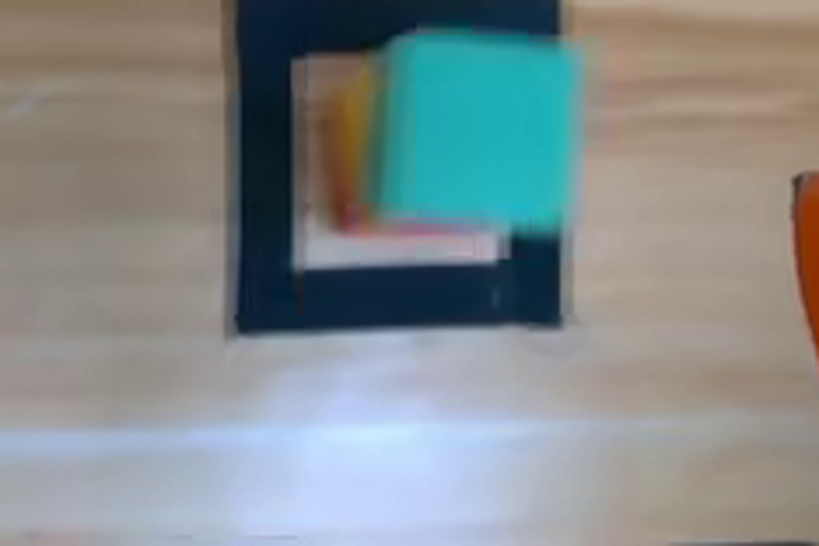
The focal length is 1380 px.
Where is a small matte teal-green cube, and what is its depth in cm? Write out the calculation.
Position in the image: (481, 120)
Opposite edges: (380, 123), (576, 138)
Size in pixels = √((576 - 380)² + (138 - 123)²) = 197 px
Real size ≈ 4.9 cm
Distance = focal length × real size / size in pixels = 1380 × 4.9 / 197 = 34.3 cm
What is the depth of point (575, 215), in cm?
41.8
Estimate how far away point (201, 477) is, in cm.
40.3
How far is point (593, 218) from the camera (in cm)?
41.9
